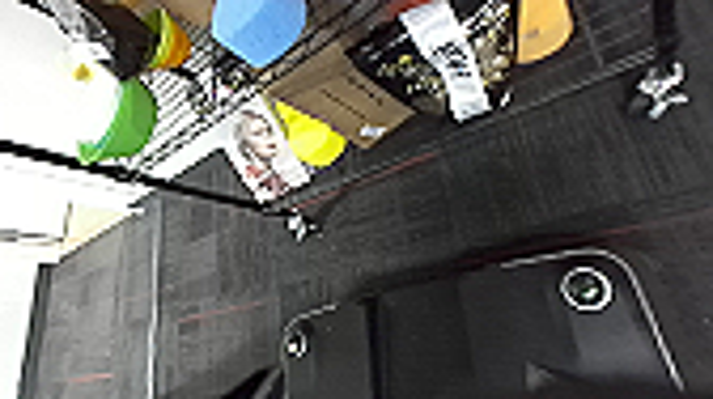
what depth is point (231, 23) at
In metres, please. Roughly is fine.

approximately 0.44 metres

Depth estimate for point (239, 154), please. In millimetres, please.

approximately 951 millimetres

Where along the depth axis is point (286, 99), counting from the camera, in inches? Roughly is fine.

approximately 25 inches

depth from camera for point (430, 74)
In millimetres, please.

approximately 614 millimetres

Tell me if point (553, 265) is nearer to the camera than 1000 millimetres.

yes

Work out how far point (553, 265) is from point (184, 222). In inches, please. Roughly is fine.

approximately 62 inches

